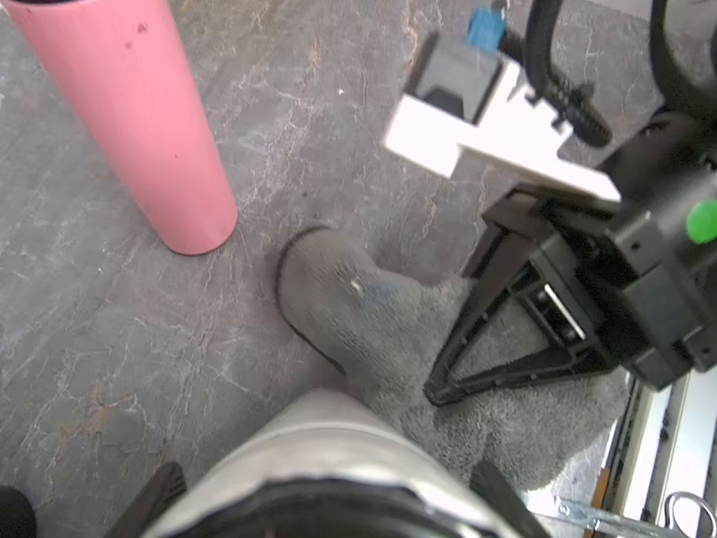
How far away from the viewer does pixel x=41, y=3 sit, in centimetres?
Roughly 14.0 cm from the viewpoint.

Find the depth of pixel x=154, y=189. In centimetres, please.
It's roughly 23.6 cm from the lens.

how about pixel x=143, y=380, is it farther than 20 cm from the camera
yes

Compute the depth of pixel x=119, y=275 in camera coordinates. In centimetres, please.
It's about 29.5 cm away.

